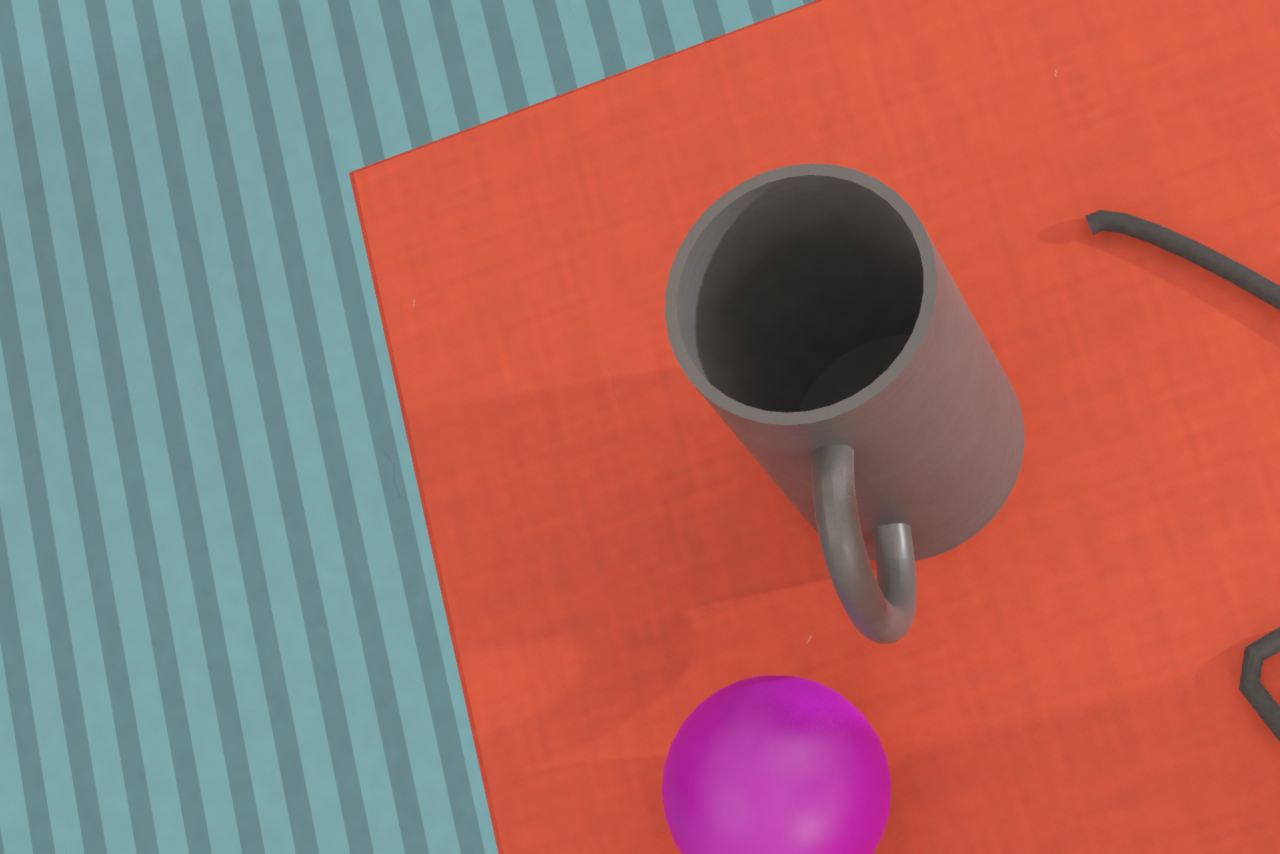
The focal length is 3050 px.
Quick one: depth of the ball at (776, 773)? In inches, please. 28.7 in.
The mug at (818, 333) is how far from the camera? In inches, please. 31.4 in.
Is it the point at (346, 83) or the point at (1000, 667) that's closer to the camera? The point at (1000, 667).
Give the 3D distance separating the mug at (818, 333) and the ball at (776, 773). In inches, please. 5.1 in.
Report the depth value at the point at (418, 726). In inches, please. 59.5 in.
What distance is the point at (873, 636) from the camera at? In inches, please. 28.7 in.
